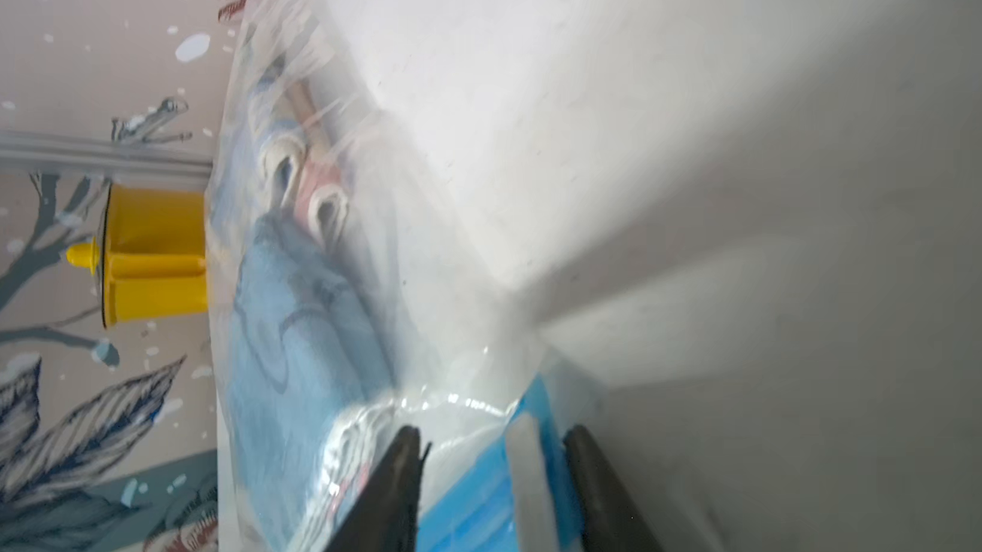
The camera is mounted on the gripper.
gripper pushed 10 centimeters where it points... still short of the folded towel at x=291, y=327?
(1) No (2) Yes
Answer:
1
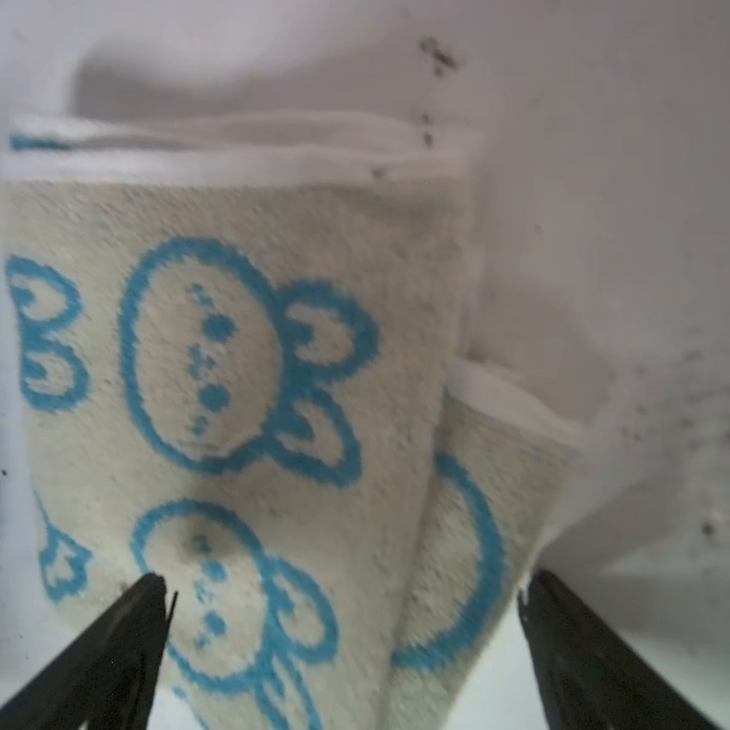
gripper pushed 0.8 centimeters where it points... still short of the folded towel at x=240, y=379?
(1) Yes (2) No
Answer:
1
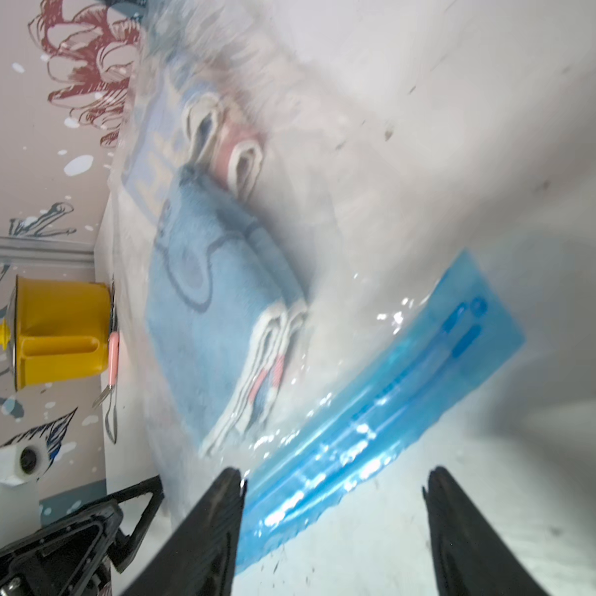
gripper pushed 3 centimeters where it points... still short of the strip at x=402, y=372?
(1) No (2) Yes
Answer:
2
